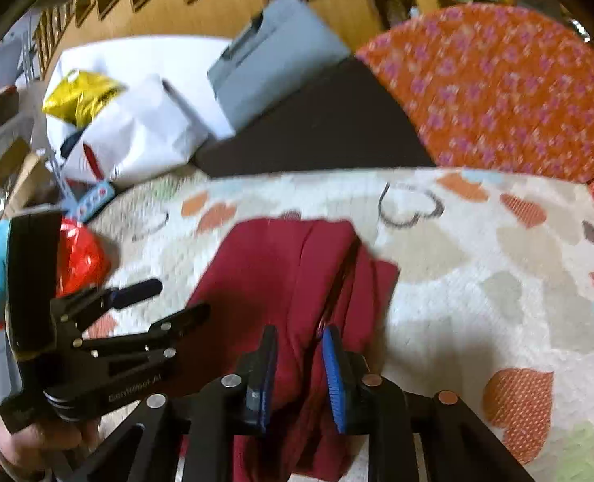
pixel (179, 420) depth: 5.9 centimeters
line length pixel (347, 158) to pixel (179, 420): 53.5 centimeters
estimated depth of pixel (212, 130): 75.6 centimeters
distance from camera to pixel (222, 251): 29.0 centimeters
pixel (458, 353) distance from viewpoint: 17.0 centimeters
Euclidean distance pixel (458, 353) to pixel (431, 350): 2.8 centimeters
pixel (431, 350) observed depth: 18.2 centimeters
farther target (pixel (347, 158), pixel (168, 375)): Pixel (347, 158)
